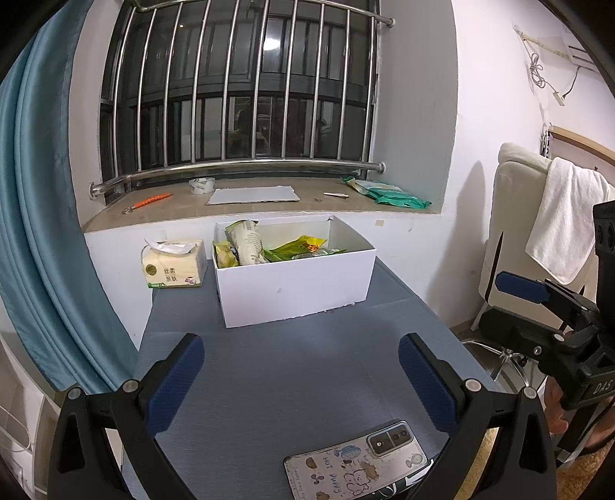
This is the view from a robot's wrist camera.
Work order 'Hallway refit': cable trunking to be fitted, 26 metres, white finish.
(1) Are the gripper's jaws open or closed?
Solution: The gripper's jaws are open.
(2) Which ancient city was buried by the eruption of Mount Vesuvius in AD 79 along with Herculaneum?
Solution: Pompeii was buried by that eruption.
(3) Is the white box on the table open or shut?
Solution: The white box is open at the top.
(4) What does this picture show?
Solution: A gripper is held over a dark table with a white box of packets, a pack of tissues and a phone on it, in front of a barred window with a blue curtain beside it.
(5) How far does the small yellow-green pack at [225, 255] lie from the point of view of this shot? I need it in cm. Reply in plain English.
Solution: About 40.5 cm.
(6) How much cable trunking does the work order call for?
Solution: The work order calls for 26 metres of cable trunking.
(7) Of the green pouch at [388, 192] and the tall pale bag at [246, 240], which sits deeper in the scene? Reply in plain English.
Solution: That would be the green pouch.
